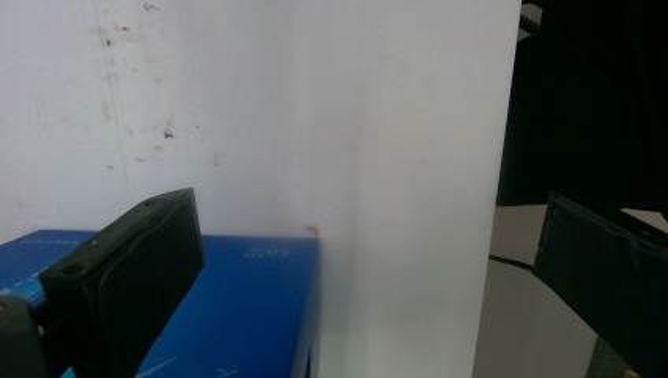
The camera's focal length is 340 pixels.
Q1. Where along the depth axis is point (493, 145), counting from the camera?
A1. 259 mm or so.

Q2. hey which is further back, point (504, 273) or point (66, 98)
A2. Point (504, 273) is further.

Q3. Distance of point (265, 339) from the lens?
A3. It's about 167 mm away.

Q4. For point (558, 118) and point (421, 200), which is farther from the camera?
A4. Point (558, 118), I'd say.

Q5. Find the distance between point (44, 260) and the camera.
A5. It's about 235 mm away.

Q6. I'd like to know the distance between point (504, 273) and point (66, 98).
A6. Around 1112 mm, point to point.

